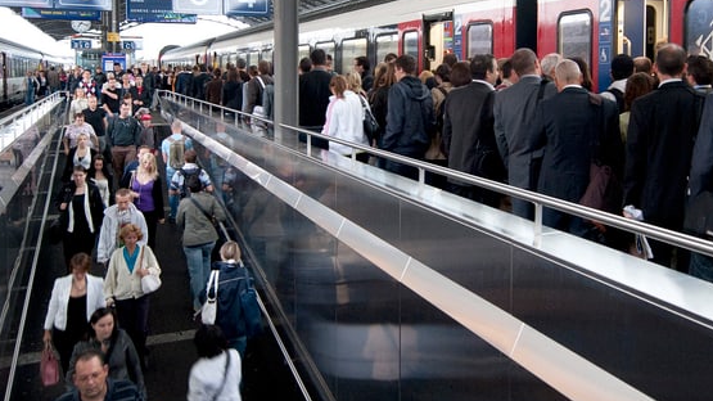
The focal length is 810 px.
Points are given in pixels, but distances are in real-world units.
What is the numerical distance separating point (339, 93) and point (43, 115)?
418 inches

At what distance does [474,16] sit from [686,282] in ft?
32.0

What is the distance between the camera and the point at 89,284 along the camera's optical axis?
7469 mm

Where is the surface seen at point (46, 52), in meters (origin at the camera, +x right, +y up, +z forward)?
(-24.09, 11.55, 63.22)

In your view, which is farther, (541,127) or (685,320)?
(541,127)

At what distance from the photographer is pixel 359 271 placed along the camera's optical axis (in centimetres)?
605

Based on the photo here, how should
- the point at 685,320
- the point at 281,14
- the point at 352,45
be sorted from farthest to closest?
the point at 352,45, the point at 281,14, the point at 685,320

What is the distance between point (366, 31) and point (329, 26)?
236 centimetres

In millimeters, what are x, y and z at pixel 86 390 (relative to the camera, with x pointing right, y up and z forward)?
(-1740, -1222, 5263)

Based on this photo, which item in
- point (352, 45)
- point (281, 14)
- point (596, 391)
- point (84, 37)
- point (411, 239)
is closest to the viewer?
point (596, 391)

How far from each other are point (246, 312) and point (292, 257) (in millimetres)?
830

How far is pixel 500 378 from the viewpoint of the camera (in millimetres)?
3675

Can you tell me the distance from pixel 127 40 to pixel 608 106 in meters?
59.0

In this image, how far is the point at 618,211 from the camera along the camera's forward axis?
529 centimetres

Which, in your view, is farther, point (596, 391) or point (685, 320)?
point (596, 391)

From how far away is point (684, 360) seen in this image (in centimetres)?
251

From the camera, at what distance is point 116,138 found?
14.5 metres

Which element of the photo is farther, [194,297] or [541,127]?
[194,297]

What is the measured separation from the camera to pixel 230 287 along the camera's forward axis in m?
7.88

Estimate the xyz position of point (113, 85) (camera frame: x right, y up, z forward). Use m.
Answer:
(-5.07, 2.40, 16.97)

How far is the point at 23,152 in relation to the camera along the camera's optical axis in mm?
11181

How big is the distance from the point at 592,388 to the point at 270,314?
6.91 meters

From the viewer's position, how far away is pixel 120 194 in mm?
9131
